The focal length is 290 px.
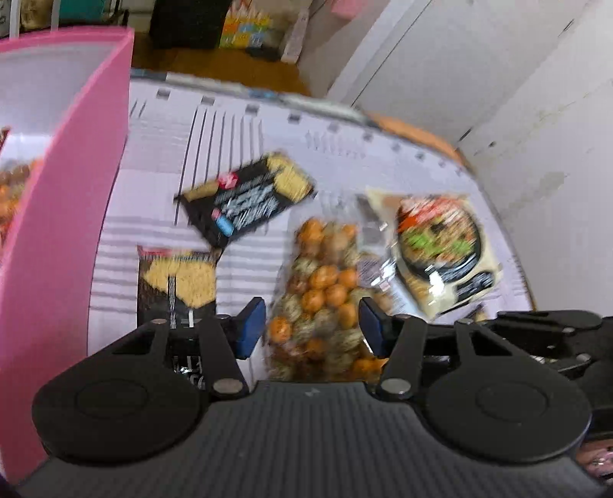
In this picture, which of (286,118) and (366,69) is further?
(366,69)

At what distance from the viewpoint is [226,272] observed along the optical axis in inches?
7.74

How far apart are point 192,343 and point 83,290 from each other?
108 millimetres

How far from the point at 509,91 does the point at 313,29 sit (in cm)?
116.3

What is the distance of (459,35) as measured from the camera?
0.91 m

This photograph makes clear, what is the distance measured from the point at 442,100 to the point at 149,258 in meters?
1.53

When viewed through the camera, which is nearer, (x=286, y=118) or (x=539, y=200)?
(x=286, y=118)

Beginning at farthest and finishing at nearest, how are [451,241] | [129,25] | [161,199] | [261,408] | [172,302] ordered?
1. [129,25]
2. [451,241]
3. [161,199]
4. [172,302]
5. [261,408]

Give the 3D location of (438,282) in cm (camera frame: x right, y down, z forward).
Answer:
(11.9, 4.3, 24.3)

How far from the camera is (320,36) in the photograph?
3.876 feet

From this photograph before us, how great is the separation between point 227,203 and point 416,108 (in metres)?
1.39

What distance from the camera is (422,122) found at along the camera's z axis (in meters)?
1.38

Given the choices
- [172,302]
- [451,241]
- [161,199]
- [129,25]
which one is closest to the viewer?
[172,302]

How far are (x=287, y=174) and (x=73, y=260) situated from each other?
18.7 cm

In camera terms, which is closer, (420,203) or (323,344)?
(323,344)

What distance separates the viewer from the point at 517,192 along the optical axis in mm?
1271

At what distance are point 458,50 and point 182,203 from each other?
1.39m

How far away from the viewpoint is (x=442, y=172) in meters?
0.43

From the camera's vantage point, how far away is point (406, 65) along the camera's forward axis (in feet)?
3.46

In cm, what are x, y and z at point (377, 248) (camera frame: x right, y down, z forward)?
(5.1, 0.9, 21.1)

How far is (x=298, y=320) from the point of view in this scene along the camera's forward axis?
17.9 cm

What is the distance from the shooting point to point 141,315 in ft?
0.48

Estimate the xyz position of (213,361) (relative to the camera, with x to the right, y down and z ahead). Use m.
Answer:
(-0.027, 0.035, 0.072)
